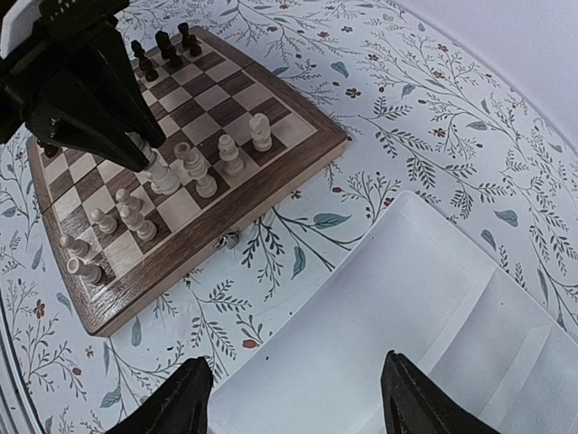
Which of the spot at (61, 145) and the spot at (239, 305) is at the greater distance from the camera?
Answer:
The spot at (239, 305).
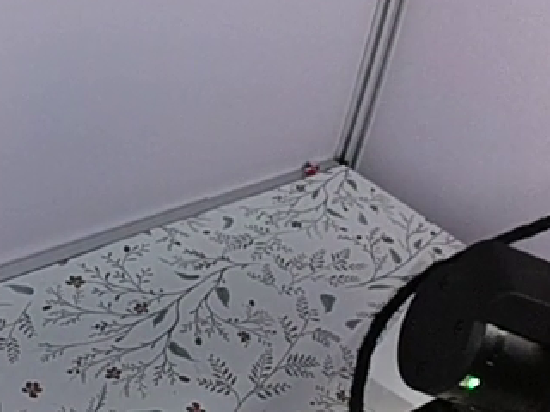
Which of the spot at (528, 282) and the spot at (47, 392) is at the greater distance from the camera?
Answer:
The spot at (47, 392).
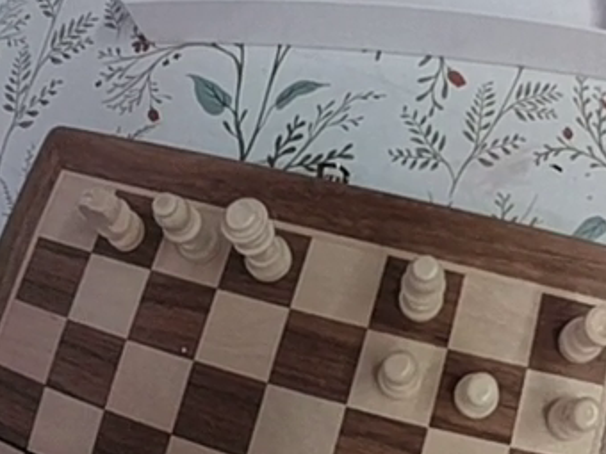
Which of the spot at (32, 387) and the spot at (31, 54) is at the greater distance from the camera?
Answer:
The spot at (31, 54).
